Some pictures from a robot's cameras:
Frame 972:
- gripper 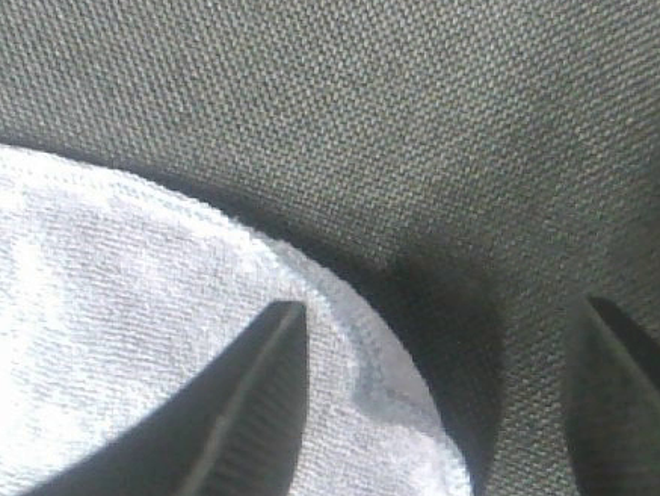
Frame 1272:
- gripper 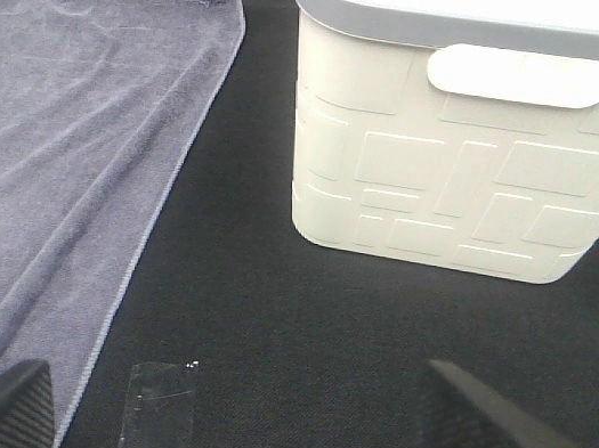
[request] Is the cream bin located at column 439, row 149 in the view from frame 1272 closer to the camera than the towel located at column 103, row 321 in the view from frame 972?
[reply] no
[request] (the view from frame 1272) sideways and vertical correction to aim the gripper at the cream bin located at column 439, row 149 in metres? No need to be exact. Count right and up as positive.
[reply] +0.13, +0.01
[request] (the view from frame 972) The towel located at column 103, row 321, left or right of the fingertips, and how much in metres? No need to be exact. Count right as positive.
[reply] -0.07
